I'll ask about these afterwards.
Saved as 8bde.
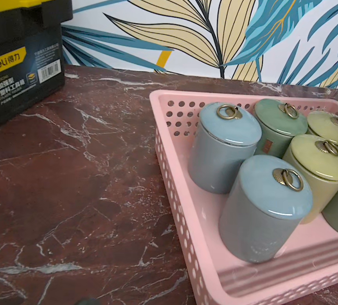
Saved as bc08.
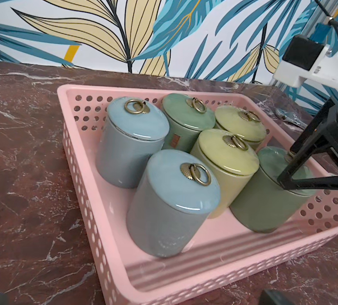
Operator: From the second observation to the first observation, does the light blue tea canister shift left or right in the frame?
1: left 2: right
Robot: 2: right
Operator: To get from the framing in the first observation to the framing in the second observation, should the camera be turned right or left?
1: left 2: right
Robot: 2: right
